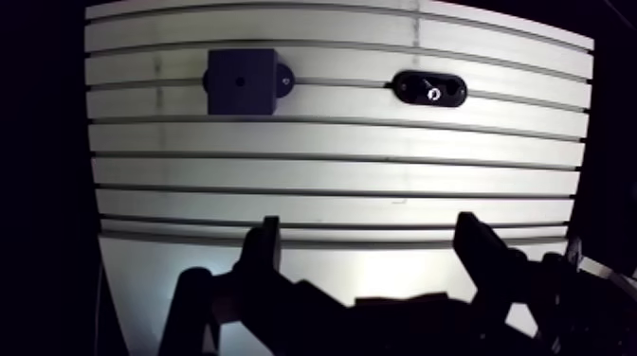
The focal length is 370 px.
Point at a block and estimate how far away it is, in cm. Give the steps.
Position in the image: (228, 94)
Edge pixels: (240, 49), (240, 114)
Apparent span = 114 − 49 = 65 px
True span ≈ 7.3 cm
Depth = focal length × true span ÷ apparent span = 370 × 7.3 ÷ 65 = 41.6 cm
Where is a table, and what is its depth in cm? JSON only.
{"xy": [332, 180], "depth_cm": 49.6}
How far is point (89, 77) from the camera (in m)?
0.448
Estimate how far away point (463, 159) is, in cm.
49.2
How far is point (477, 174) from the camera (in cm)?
49.5
